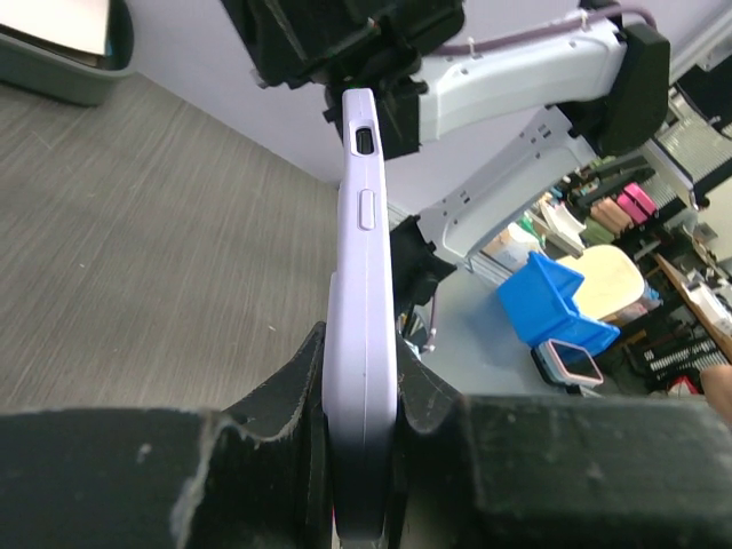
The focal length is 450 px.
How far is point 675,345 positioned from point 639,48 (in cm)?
351.2

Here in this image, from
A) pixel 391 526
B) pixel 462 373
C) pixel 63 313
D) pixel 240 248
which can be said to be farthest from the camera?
pixel 462 373

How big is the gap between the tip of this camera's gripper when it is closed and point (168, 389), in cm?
30.3

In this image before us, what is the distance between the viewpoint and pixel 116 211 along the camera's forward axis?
472 mm

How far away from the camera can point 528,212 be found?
1343 millimetres

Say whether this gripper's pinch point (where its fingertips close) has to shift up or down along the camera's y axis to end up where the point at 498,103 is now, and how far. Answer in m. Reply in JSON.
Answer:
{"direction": "up", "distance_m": 0.163}

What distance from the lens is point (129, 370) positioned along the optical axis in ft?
1.239

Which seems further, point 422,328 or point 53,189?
point 422,328

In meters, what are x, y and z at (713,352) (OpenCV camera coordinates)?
(2.344, 0.514, 3.006)

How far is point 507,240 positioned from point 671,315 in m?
2.732

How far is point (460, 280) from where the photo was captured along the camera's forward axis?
0.868 metres

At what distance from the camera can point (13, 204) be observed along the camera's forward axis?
0.404 meters

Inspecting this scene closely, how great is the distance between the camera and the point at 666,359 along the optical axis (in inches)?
126.40

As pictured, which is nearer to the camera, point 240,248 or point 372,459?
point 372,459

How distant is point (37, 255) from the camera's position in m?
0.389

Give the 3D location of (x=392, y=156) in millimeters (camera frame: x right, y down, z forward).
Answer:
(20, -96, 355)

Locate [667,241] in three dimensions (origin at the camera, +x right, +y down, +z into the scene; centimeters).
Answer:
(274.6, -32.0, 406.2)

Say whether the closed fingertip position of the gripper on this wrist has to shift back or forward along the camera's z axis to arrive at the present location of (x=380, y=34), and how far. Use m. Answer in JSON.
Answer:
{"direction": "forward", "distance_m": 0.155}

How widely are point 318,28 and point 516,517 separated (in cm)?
23.9

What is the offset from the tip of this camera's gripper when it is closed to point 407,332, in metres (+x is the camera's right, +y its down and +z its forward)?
(0.060, 0.059, 0.479)

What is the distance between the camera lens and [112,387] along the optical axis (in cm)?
36.1

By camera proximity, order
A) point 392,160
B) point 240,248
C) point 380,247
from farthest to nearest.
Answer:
point 392,160
point 240,248
point 380,247

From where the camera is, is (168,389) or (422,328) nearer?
(168,389)

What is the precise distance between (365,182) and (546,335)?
78.4 cm

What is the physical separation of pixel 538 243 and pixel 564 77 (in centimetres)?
70.6

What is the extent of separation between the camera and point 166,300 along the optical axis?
44.2 cm

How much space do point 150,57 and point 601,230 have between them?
4269mm
